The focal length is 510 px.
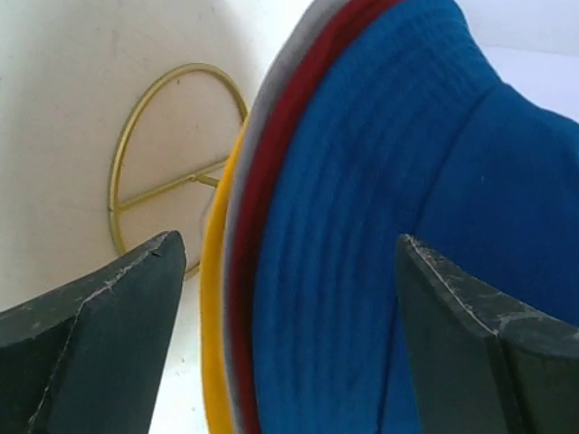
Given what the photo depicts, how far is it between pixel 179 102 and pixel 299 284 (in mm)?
172

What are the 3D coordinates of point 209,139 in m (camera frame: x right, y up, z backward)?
(-0.054, 0.053, -0.343)

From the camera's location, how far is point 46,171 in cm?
23.3

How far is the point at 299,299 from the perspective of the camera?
179mm

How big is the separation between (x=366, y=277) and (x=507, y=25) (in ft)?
2.738

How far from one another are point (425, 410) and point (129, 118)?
0.714 ft

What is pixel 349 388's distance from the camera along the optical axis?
18.6 centimetres

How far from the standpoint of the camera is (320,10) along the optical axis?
18.4 centimetres

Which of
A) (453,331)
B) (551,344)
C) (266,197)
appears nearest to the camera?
(551,344)

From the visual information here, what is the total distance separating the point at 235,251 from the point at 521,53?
92.4 cm

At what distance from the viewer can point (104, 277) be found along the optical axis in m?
0.107

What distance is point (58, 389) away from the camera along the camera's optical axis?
80mm

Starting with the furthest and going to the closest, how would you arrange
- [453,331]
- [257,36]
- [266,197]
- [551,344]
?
[257,36] > [266,197] > [453,331] > [551,344]

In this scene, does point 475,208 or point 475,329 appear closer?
point 475,329

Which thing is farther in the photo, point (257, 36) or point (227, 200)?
point (257, 36)

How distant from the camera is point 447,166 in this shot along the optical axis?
180 mm

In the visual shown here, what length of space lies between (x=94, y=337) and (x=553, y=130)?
172 millimetres

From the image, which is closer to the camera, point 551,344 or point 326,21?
point 551,344

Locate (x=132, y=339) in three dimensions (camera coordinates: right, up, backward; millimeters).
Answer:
(-34, -26, -112)

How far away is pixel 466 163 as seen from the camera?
0.180 metres

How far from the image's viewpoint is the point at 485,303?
9.0 cm

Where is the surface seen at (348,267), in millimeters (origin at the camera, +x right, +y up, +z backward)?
(21, -18, -180)
